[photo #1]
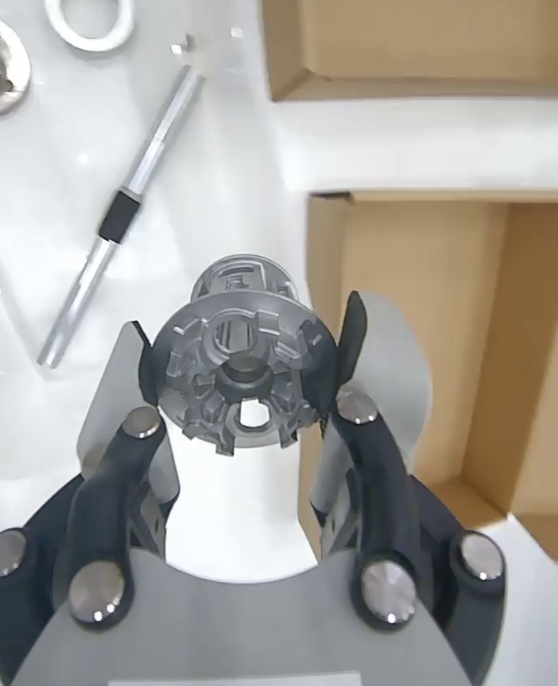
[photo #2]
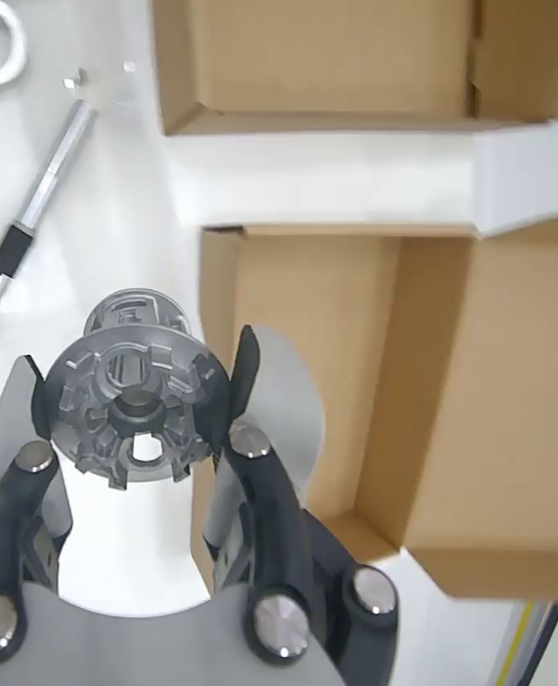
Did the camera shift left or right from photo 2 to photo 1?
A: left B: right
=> A: left
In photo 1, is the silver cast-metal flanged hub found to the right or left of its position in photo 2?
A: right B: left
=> A: right
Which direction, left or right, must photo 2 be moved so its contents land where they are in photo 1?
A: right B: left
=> A: right
